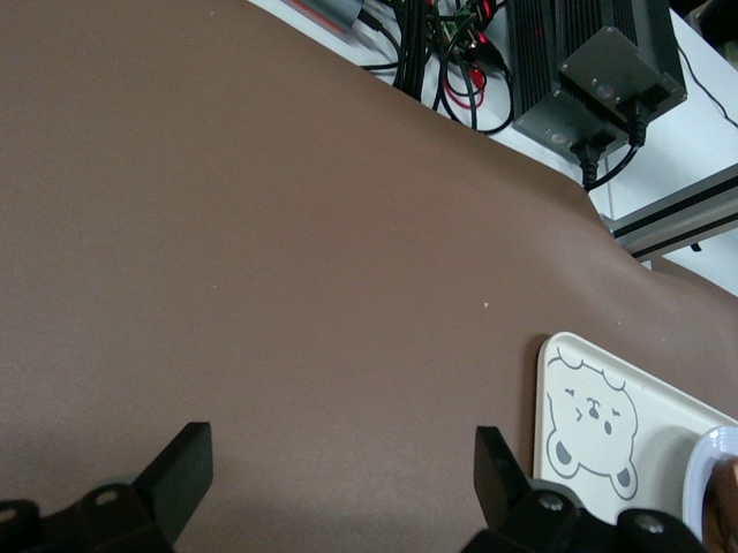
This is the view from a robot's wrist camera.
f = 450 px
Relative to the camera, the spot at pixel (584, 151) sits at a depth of 19 inches.
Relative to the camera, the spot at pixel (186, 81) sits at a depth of 11 inches.
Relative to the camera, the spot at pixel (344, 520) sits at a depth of 9 inches.
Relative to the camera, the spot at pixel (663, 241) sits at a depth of 17 inches.
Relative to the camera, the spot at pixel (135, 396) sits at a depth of 8 inches.
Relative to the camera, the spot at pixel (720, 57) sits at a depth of 39 inches.
